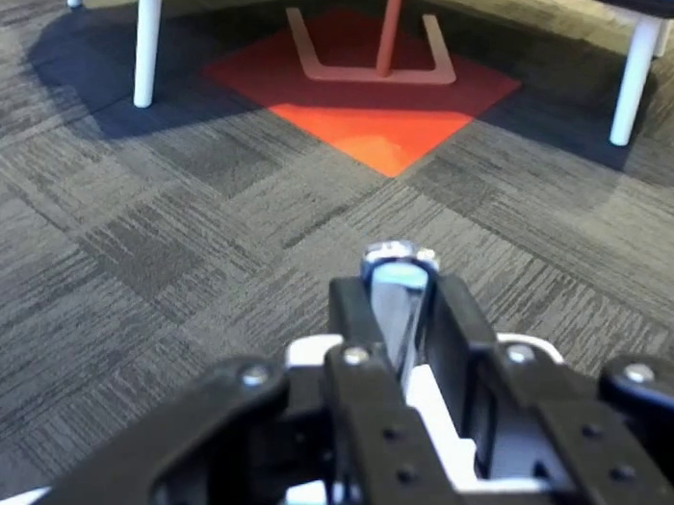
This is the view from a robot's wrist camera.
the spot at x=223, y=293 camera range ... 1.28 meters
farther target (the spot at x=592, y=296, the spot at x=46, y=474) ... the spot at x=592, y=296
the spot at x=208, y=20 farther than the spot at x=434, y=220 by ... 0.51 meters
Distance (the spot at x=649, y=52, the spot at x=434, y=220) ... 0.70 meters
